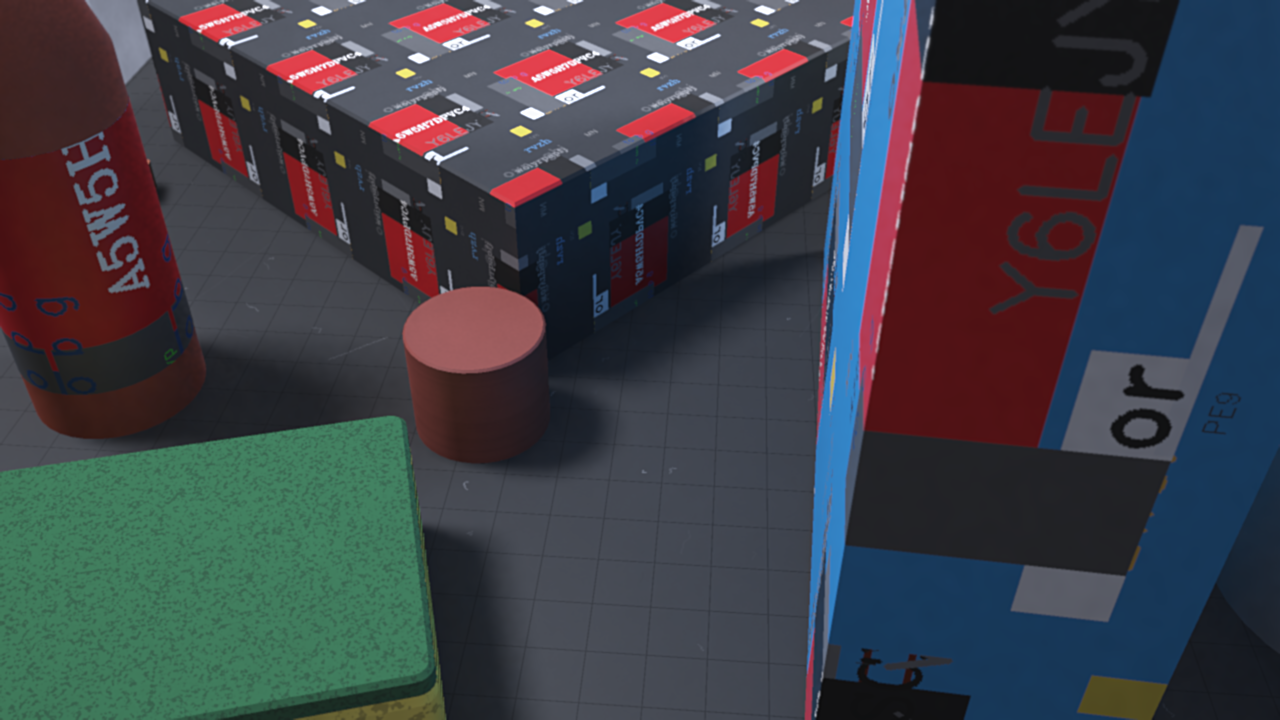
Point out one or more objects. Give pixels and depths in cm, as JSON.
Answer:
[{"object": "cylinder", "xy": [478, 373], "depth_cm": 28.1}]

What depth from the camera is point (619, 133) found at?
12.67 inches

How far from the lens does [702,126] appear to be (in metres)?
0.335

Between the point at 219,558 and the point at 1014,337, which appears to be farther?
the point at 219,558

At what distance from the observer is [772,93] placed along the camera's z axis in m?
0.354

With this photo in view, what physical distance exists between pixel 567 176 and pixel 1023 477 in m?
0.167

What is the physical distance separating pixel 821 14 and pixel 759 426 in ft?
0.497

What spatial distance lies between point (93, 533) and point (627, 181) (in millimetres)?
159

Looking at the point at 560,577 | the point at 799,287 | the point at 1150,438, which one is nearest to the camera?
the point at 1150,438

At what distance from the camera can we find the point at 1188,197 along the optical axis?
0.453 ft

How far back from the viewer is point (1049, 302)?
0.491ft

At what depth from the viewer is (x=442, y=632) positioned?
0.850 ft

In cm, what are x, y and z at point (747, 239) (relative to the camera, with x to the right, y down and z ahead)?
(3.4, -3.9, 38.0)

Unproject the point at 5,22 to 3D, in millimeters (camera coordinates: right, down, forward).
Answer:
(-130, -69, 244)

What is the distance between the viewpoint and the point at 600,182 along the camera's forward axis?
12.34 inches

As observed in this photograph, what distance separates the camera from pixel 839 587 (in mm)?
188

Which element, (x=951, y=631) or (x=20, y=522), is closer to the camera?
(x=951, y=631)

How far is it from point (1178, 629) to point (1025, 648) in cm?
2.3
